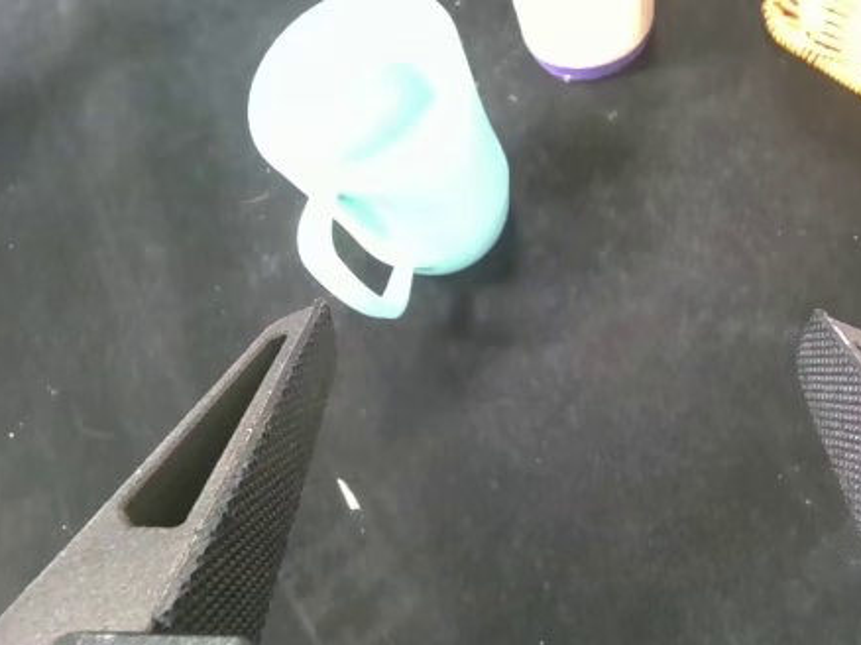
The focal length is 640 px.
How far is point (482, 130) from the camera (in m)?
0.243
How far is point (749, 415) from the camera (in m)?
0.238
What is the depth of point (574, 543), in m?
0.242
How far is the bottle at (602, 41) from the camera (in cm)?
29.9
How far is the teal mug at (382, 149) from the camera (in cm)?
23.1
